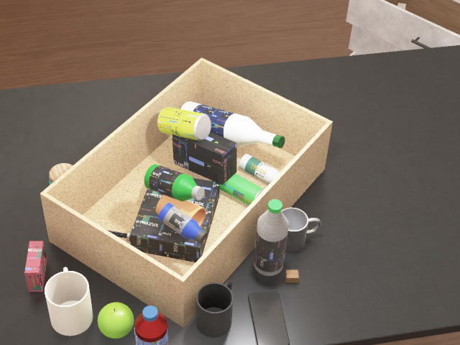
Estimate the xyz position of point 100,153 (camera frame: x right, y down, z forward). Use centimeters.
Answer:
(-30.6, -4.5, 199.3)

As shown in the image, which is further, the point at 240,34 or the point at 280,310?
the point at 240,34

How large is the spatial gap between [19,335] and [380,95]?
1.196m

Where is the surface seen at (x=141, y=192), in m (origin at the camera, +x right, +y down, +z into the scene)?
(-0.220, 0.051, 2.109)

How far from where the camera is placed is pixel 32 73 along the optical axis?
3.635m

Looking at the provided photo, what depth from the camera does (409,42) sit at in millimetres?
3009

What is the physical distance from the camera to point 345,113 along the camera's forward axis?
2341mm

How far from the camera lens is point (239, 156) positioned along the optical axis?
2.209 m

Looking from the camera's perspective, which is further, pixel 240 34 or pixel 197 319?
pixel 240 34

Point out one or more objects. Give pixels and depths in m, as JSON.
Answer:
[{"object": "mug", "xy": [68, 294], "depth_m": 1.862}, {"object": "bottle", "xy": [182, 223], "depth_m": 1.846}]

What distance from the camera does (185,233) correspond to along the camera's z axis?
184.4cm

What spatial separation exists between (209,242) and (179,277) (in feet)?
0.944

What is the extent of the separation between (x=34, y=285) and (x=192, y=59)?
2.026m

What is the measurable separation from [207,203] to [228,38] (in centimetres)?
195.9

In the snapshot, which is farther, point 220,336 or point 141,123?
point 141,123

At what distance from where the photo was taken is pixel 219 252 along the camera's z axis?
1823 mm

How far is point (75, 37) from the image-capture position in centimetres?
381.9

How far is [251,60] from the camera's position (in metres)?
3.753
